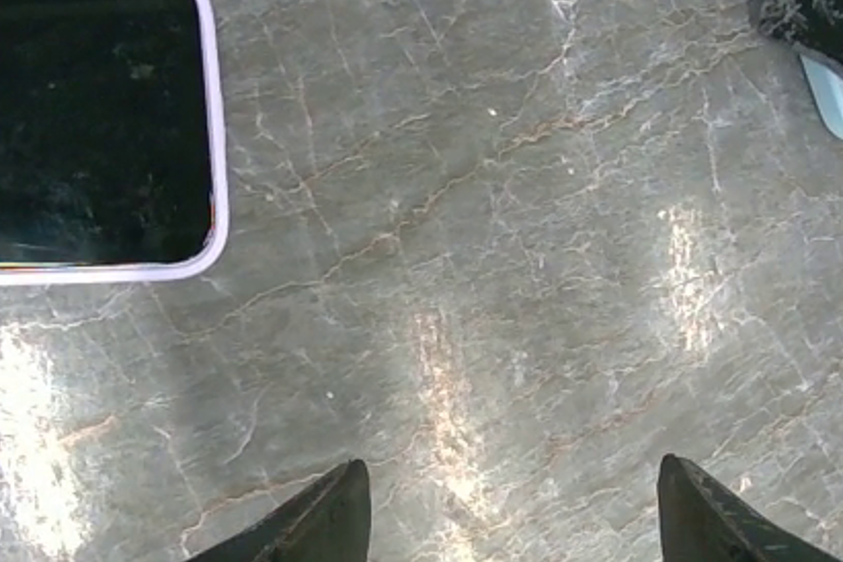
Could you estimate how far the phone located at (39, 105) is from the fingertips of the gripper? 135 mm.
